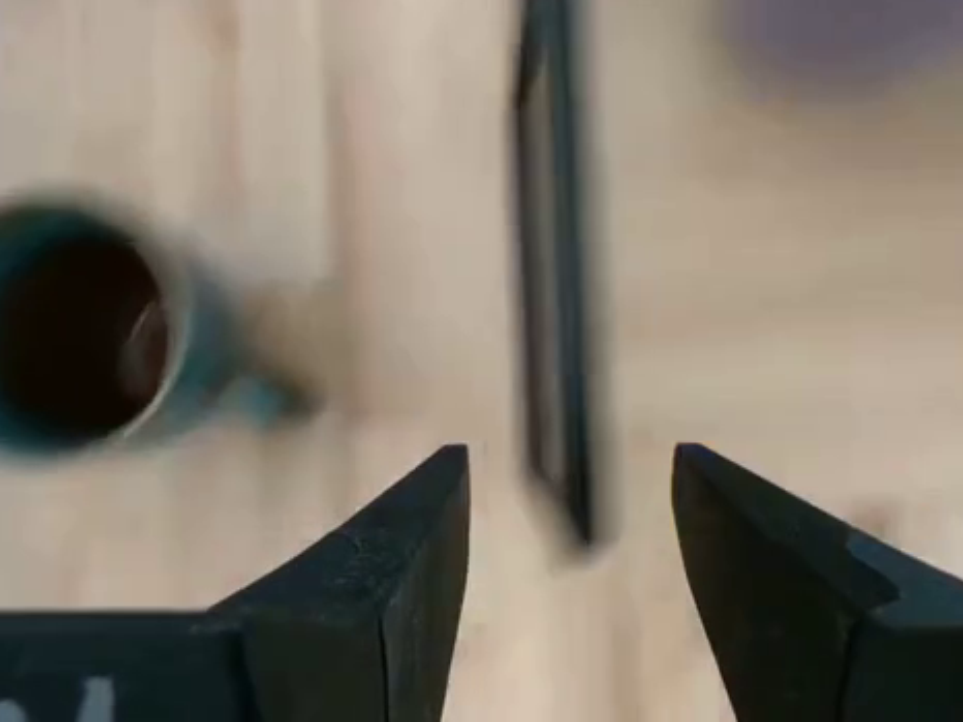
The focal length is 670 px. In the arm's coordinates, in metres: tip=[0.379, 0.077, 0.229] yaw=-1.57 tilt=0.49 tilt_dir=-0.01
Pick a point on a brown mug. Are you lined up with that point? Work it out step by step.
Brown mug: pixel (56, 352)
Where the gripper would land: (555, 457)
Gap right in the image ≈ -0.202 m
Gap up in the image ≈ 0.040 m
Image right, in the arm's axes = (cos(yaw), sin(yaw)) = (cos(-1.57), sin(-1.57)) = (0.001, -1.000)
Image up, in the arm's axes = (-sin(yaw), cos(yaw)) = (1.000, 0.001)
Move = gap right · image right + gap up · image up = -0.202 · (0.001, -1.000) + 0.040 · (1.000, 0.001) = (0.040, 0.202) m
New position = tip + move = (0.379, 0.077) + (0.040, 0.202) = (0.419, 0.279) m
Distance to move = √(0.040² + 0.202²) = 0.206 m
Lined up (within 0.02 m)? 0.206 ≥ 0.02, so no
